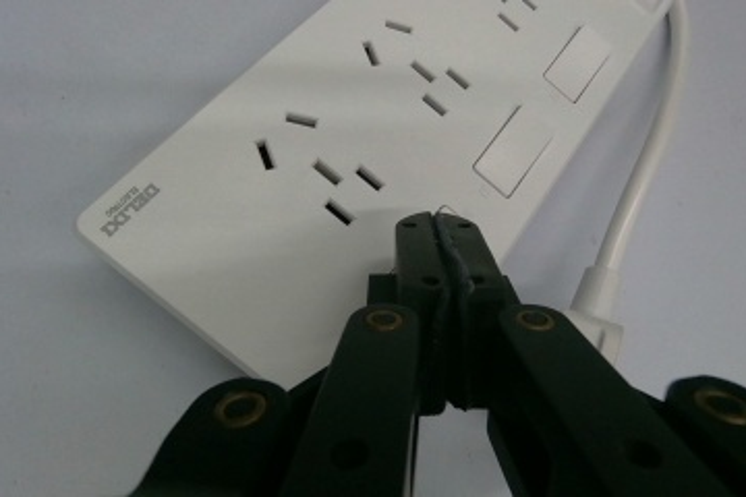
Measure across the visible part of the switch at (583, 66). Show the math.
True size ≈ 1.4 cm
Edge pixels: (562, 50), (595, 75)
Size in pixels = √((595 − 562)² + (75 − 50)²) = 41 px
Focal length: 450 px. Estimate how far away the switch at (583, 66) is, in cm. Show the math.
Depth = focal length × true size / size in pixels = 450 × 1.4 / 41 = 15.4 cm
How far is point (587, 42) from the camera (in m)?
0.153
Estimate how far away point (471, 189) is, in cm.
12.6
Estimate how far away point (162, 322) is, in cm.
11.9
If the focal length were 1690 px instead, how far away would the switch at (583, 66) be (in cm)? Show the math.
Depth = focal length × true size / size in pixels = 1690 × 1.4 / 41 = 57.7 cm
